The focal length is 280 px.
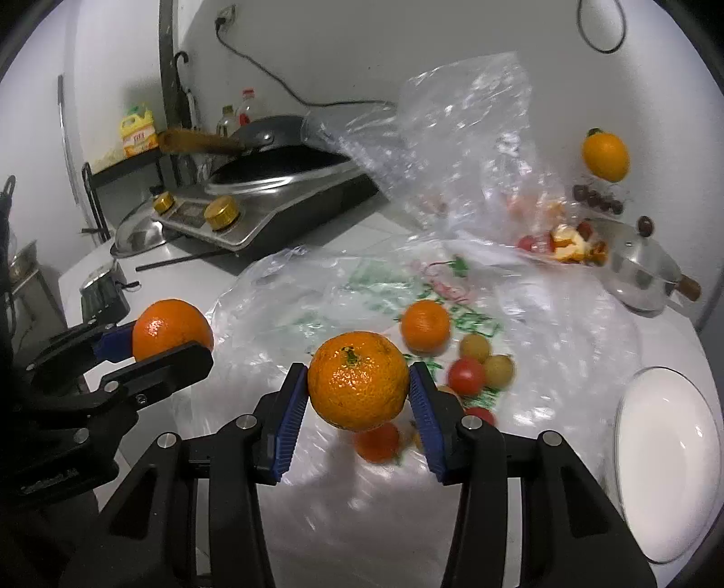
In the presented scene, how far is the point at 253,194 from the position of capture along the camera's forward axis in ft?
1.091

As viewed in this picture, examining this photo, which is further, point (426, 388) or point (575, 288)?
point (575, 288)

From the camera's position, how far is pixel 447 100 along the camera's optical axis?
9.54 inches

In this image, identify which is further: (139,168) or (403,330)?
(139,168)

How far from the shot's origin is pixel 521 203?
27.9cm

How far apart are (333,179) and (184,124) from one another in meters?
0.885

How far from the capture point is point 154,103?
0.643 m

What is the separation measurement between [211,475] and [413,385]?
0.080m

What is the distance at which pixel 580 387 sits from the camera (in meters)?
0.137

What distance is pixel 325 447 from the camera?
0.514ft

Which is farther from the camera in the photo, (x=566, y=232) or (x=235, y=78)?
(x=235, y=78)

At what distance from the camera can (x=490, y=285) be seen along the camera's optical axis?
0.753 feet

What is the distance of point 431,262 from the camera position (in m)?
0.263

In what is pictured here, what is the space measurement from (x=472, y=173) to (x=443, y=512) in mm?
326

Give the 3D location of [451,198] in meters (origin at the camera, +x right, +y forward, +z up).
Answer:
(0.111, 0.302, 0.115)

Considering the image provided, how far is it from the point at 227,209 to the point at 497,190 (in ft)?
0.995

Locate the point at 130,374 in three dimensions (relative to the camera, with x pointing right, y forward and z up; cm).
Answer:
(-8.7, 7.8, -3.0)

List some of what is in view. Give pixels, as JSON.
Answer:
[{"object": "steel pot", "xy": [643, 272]}, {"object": "orange", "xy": [605, 155]}, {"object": "empty white bowl", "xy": [665, 457]}]
